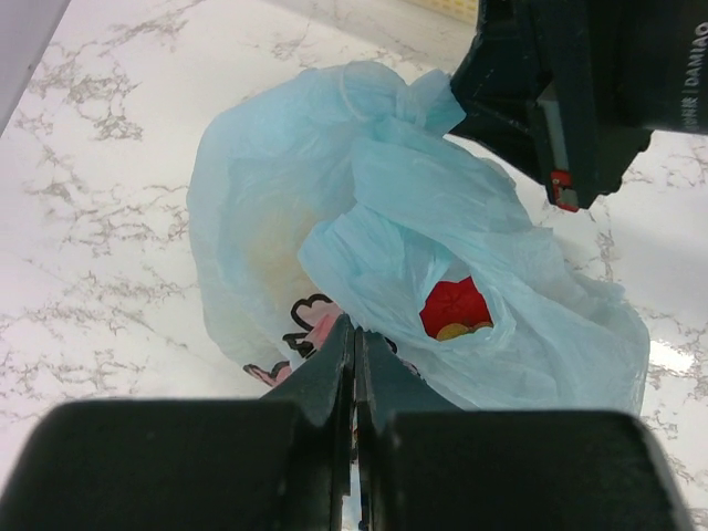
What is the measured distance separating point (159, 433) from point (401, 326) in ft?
0.363

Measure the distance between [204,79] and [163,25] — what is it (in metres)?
0.071

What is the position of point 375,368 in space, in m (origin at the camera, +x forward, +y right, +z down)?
(0.096, 0.003, 0.022)

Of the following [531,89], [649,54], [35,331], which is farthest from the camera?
[35,331]

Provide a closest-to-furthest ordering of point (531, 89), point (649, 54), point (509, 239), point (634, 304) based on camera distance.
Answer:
point (649, 54) < point (531, 89) < point (509, 239) < point (634, 304)

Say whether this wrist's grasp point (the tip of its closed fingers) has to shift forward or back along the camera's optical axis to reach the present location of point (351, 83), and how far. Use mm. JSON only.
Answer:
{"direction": "forward", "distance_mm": 23}

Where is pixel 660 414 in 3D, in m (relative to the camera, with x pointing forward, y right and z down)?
(0.322, 0.226, 0.111)

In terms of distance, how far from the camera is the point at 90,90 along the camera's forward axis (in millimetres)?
410

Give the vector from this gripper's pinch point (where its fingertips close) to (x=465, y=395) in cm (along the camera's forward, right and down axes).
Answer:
(0.4, 3.9, 2.7)

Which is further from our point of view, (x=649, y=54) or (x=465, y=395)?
(x=465, y=395)

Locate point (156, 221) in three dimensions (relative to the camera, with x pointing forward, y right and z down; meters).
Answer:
(0.389, -0.184, -0.041)

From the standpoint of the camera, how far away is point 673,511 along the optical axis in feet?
0.095

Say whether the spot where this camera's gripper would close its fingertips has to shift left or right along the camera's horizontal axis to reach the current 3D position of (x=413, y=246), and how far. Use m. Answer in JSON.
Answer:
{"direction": "right", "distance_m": 0.021}

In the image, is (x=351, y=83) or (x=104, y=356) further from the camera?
(x=104, y=356)

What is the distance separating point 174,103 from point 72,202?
0.439ft

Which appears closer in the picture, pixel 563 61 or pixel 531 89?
pixel 563 61

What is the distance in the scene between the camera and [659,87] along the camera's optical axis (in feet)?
0.353

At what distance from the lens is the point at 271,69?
387mm

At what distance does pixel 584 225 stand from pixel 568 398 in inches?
8.50

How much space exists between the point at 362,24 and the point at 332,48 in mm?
33

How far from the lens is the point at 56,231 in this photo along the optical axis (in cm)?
40.2

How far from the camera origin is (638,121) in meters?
0.120

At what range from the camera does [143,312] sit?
1.258ft

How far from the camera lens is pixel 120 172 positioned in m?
0.398

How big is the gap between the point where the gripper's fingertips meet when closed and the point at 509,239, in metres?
0.066

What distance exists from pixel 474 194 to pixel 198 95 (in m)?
0.326

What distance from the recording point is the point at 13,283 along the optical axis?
1.323 feet
